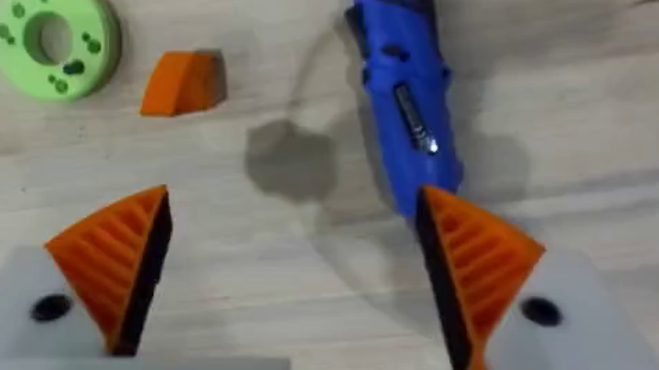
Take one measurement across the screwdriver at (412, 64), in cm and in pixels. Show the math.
Real span ≈ 4.8 cm
Edge pixels: (364, 76), (441, 58)
Apparent span = sqrt((441 - 364)^2 + (76 - 58)^2) = 79 px
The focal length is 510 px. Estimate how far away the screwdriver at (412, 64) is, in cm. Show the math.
Depth = focal length * real span / apparent span = 510 * 4.8 / 79 = 31.0 cm
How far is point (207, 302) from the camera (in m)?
0.400
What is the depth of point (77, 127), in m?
0.390
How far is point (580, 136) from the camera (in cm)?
34.4
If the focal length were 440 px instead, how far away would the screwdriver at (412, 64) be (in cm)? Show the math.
Depth = focal length * real span / apparent span = 440 * 4.8 / 79 = 26.7 cm
